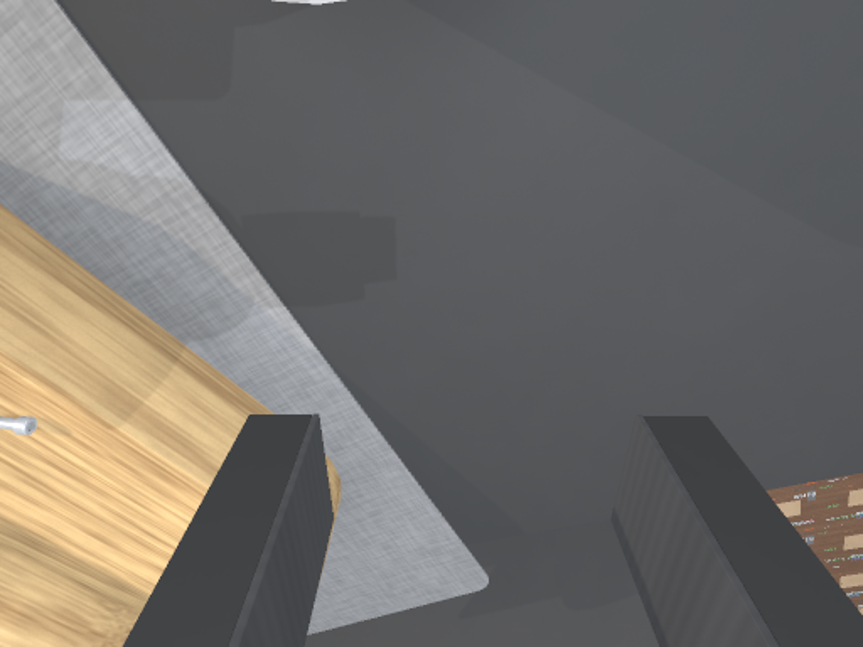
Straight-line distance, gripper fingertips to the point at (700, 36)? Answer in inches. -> 6.6 inches.
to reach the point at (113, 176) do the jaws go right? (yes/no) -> No.
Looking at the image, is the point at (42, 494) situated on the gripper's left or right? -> Left.
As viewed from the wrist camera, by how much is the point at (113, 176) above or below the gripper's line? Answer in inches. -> 0.8 inches up.
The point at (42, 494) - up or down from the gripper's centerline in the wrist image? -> Down.
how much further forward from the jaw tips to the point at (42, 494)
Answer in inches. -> 5.7 inches.
